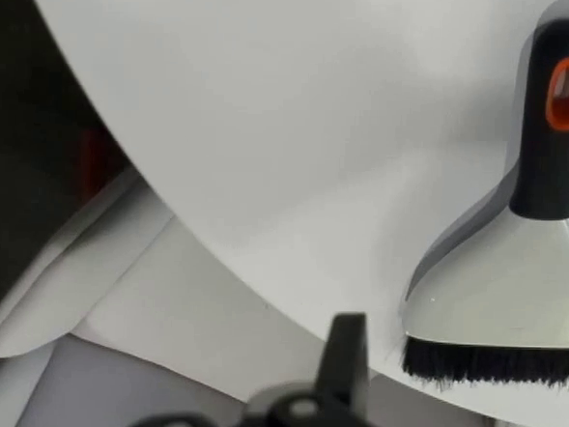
[request] Does the camera see the spot at pixel (401, 11) from a shorter distance than the spot at pixel (225, 156)?
[reply] yep
[request] I'd like the distance from the camera to the brush.
[reply] approximately 36.6 cm
[request] Locate the table and estimate the distance from the camera (cm).
[reply] (264, 103), 37.7 cm
